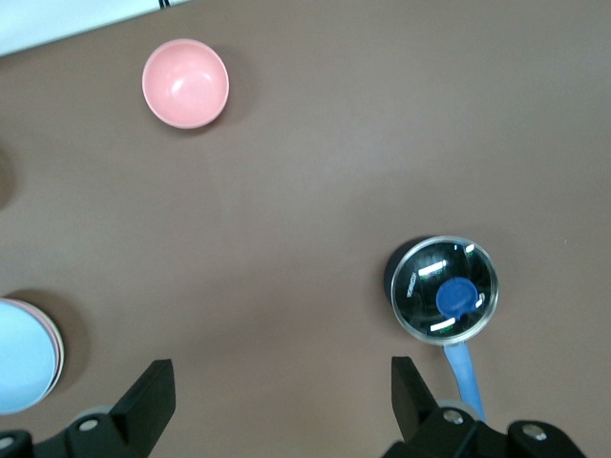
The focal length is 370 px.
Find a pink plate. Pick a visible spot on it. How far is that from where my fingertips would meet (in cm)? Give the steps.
Where the fingertips would meet: at (283, 364), depth ≈ 16.4 cm
Pink plate: at (185, 80), depth ≈ 61.9 cm
Forward = object depth − fingertip depth = 61.9 − 16.4 = 45.5 cm
Right of the fingertips ≈ -19.5 cm
Down from the fingertips ≈ -31.2 cm
Straight-line distance = √(forward² + right² + down²) = √(45.5² + (-19.5)² + (-31.2)²) = 58.5 cm
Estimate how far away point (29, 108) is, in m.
0.628
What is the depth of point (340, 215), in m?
0.648
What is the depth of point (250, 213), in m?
0.647
